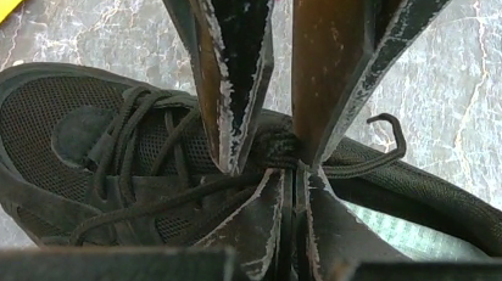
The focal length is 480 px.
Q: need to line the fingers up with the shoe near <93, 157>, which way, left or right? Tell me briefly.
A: Going by the photo, left.
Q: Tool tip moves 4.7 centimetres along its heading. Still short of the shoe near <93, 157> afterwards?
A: No.
